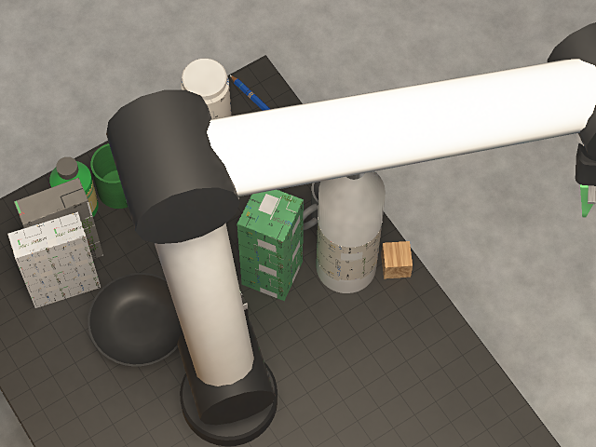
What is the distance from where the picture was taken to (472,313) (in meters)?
3.028

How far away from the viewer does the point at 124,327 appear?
6.789 ft

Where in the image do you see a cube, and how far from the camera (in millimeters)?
(397, 260), 2079 millimeters

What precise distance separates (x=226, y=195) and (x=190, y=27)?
203.7cm

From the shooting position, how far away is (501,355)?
2.987 m

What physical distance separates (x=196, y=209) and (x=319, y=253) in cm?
68.5

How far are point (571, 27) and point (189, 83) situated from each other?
4.865ft

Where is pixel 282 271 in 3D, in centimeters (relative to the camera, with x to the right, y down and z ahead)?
(-2.1, 6.6, 200.1)

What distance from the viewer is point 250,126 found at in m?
1.391

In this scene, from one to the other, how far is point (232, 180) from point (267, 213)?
1.810 ft

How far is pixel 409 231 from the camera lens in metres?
3.112

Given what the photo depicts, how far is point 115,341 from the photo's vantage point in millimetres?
2058

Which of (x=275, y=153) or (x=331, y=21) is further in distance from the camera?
(x=331, y=21)

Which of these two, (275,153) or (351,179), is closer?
(275,153)

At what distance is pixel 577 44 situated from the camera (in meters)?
1.526

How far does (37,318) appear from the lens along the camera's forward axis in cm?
208.0

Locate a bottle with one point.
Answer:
(349, 231)

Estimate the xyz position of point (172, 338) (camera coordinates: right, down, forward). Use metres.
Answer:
(-0.177, 0.163, 2.054)

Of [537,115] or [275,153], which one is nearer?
[275,153]
